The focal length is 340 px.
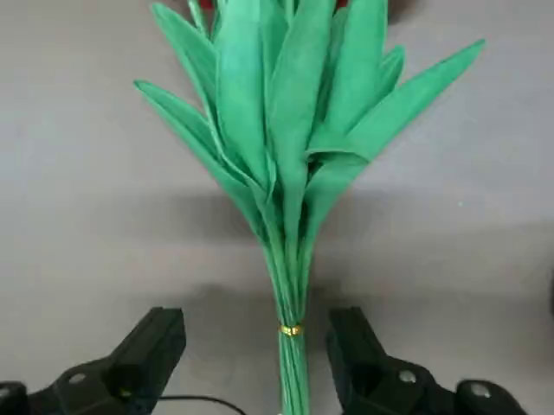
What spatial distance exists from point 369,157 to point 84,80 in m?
0.181

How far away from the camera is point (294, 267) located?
17.5 cm

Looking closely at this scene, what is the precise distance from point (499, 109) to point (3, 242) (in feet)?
1.058

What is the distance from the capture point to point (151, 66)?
0.202 meters

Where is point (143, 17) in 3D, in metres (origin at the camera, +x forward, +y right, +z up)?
(0.199, -0.082, 0.116)

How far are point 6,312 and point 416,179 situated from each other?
287 millimetres

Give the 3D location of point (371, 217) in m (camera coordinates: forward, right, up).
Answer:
(0.201, 0.055, -0.004)

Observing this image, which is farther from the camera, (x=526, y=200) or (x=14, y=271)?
(x=14, y=271)

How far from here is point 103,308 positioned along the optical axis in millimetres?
224

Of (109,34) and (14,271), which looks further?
(14,271)

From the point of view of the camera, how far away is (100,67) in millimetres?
205

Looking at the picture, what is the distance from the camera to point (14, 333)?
0.761 ft

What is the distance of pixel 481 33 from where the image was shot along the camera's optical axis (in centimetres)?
18.4

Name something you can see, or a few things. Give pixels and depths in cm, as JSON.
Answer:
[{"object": "tulip", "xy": [286, 173], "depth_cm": 14.8}]

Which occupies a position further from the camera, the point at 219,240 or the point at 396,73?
the point at 219,240

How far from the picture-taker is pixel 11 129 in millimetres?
215

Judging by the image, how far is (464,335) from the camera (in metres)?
0.204

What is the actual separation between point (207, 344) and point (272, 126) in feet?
0.509
